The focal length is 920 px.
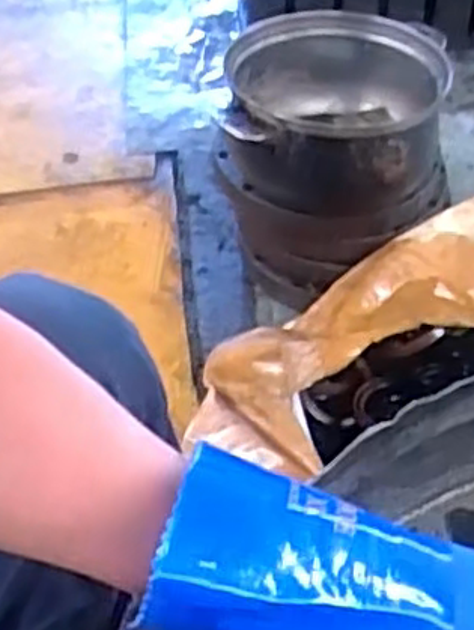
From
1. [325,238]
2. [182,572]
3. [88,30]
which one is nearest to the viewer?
[182,572]

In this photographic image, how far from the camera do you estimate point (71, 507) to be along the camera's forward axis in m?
0.361

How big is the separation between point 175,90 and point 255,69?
44.9 centimetres

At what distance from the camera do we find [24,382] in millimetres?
368

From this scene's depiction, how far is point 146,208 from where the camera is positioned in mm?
1234

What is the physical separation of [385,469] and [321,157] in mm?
442

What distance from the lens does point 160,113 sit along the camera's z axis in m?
1.376

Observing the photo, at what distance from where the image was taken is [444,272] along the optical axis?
931 mm

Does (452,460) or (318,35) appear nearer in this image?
(452,460)

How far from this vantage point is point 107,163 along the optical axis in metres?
1.322

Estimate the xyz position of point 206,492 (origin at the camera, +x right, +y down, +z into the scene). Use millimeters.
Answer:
(-11, 65, 346)

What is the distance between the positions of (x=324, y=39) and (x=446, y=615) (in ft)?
2.509

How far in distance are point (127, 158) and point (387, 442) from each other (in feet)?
3.047

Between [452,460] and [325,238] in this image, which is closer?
[452,460]

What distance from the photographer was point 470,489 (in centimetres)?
55.6

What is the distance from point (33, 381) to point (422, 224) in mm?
669

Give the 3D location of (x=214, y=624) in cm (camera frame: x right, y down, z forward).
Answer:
(-0.7, 10.6, 32.7)

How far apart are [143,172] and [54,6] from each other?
55.4 cm

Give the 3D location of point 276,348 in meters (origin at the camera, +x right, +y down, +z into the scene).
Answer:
(0.037, 0.030, 0.863)

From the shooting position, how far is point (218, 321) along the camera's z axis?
3.429 ft

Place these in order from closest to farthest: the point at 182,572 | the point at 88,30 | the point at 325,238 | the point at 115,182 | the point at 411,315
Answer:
1. the point at 182,572
2. the point at 411,315
3. the point at 325,238
4. the point at 115,182
5. the point at 88,30

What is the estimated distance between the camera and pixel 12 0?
1.709 meters

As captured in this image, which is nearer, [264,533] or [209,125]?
[264,533]
